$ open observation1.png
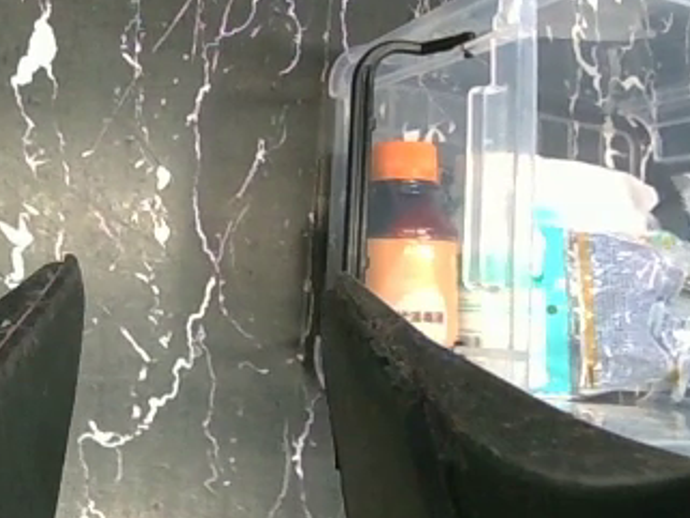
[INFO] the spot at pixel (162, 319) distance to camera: 13 inches.
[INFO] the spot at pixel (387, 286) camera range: 13 inches.
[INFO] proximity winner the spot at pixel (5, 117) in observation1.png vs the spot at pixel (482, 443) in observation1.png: The spot at pixel (482, 443) in observation1.png.
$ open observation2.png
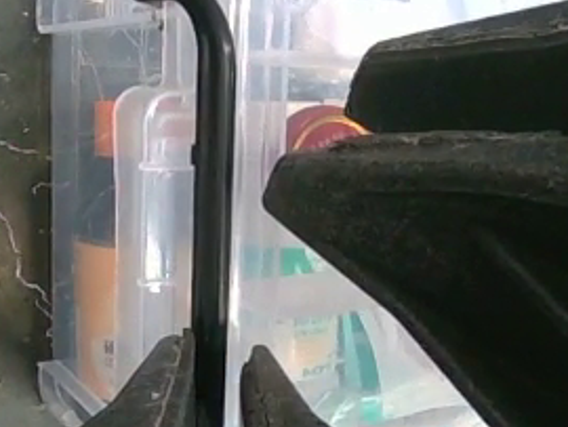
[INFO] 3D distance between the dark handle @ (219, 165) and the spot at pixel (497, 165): 2 inches.
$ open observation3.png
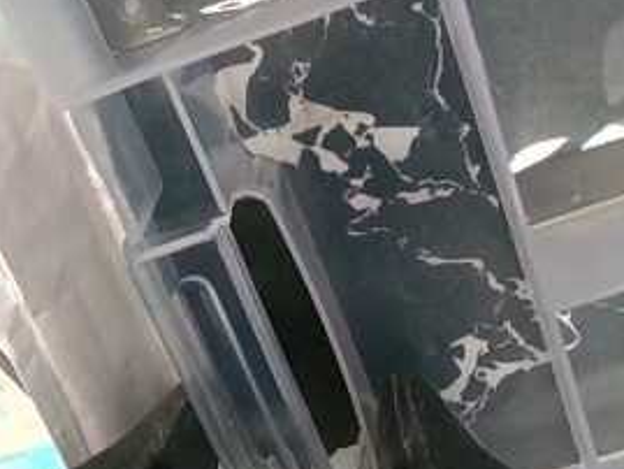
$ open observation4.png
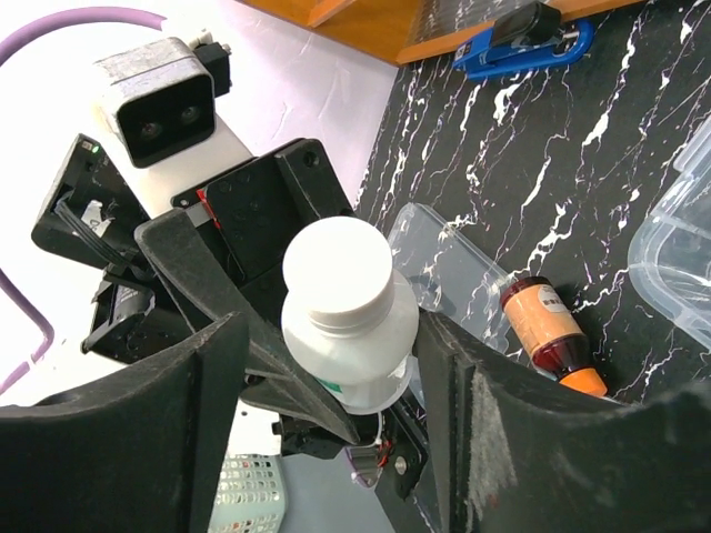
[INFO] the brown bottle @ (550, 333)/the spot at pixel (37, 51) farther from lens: The spot at pixel (37, 51).
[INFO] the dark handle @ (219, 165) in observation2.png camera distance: 5 inches.
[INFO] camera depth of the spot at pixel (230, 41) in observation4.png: 23 inches.
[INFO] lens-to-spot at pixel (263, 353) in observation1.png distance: 14 inches.
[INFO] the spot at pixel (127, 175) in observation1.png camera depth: 13 inches.
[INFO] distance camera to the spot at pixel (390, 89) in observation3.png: 5 inches.
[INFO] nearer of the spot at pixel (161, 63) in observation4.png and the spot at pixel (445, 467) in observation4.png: The spot at pixel (445, 467) in observation4.png.
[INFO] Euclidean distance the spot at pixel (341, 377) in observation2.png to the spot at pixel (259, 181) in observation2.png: 2 inches.
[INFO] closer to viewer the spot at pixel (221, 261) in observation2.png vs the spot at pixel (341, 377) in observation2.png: The spot at pixel (221, 261) in observation2.png.
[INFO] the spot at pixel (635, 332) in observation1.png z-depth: 16 inches.
